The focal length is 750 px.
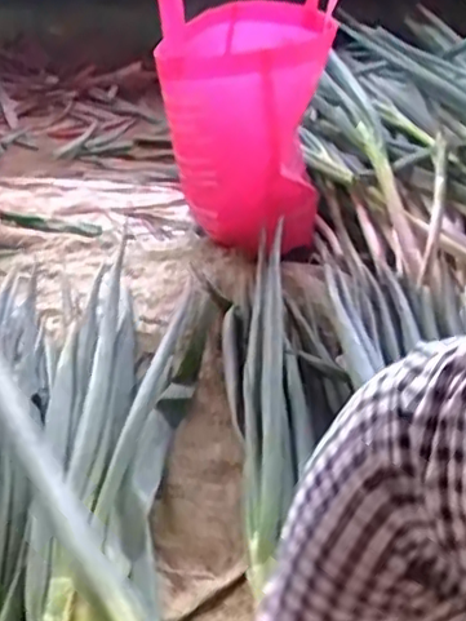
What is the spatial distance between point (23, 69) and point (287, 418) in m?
1.275

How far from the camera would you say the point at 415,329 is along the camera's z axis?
928 mm

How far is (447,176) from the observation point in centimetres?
112.7

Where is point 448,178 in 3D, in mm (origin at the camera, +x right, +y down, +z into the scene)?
(326, -199, 1129)

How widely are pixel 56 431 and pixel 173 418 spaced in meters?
0.145

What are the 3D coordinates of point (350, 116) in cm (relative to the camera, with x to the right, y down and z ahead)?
(20.5, -33.7, 131.1)

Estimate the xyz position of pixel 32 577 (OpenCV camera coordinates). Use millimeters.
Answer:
(-181, 242, 687)

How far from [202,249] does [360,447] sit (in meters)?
0.815

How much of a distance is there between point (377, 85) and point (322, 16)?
29.3cm

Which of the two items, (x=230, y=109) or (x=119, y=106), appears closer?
(x=230, y=109)

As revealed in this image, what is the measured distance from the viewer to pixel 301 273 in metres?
1.102

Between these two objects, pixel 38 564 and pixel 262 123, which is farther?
pixel 262 123

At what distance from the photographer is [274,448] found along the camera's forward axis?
32.67 inches

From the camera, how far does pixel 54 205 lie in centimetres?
135.3

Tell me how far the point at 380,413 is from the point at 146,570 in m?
0.466

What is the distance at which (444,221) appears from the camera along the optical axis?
1096 mm

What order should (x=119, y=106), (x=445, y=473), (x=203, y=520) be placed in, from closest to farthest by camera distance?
(x=445, y=473)
(x=203, y=520)
(x=119, y=106)

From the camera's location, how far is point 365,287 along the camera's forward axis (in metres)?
1.013

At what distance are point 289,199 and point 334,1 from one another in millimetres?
294

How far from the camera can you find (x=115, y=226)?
1.283 m

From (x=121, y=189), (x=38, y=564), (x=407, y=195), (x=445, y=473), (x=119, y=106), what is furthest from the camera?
(x=119, y=106)

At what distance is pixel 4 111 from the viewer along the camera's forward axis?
5.357ft
